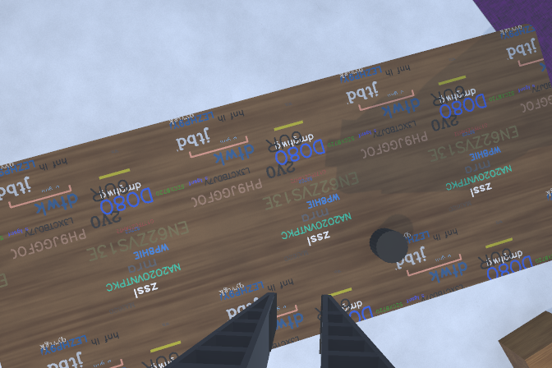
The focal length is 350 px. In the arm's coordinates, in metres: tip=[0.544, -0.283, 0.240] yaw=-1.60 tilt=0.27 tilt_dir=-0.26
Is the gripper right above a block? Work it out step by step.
Block: at (551, 354)
Spot straight below the gripper: (300, 258)
Offset right in the picture ~ 0.199 m
Offset up in the picture ~ -0.064 m
Picture right, in the arm's axes = (cos(yaw), sin(yaw)) = (cos(-1.60), sin(-1.60)) = (-0.029, -1.000)
Picture up, in the arm's axes = (-sin(yaw), cos(yaw)) = (1.000, -0.029)
Move = offset right * picture right + offset up * picture up = 0.199 * (-0.029, -1.000) + (-0.064) * (1.000, -0.029) = (-0.070, -0.197) m
Goal = tip + move = (0.544, -0.283) + (-0.070, -0.197) = (0.474, -0.480) m
Length of the move = sqrt((-0.070)**2 + (-0.197)**2) = 0.209 m
Lined up (within 0.02 m)? 0.209 >= 0.02, so no
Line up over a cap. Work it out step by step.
Cap: at (388, 245)
Spot straight below the gripper: (300, 258)
Offset right in the picture ~ 0.069 m
Offset up in the picture ~ 0.017 m
Picture right, in the arm's axes = (cos(yaw), sin(yaw)) = (cos(-1.60), sin(-1.60)) = (-0.029, -1.000)
Picture up, in the arm's axes = (-sin(yaw), cos(yaw)) = (1.000, -0.029)
Move = offset right * picture right + offset up * picture up = 0.069 * (-0.029, -1.000) + 0.017 * (1.000, -0.029) = (0.015, -0.069) m
Goal = tip + move = (0.544, -0.283) + (0.015, -0.069) = (0.559, -0.352) m
Length of the move = sqrt(0.015**2 + (-0.069)**2) = 0.071 m
Lined up to begin with (within 0.02 m)? 0.071 >= 0.02, so no
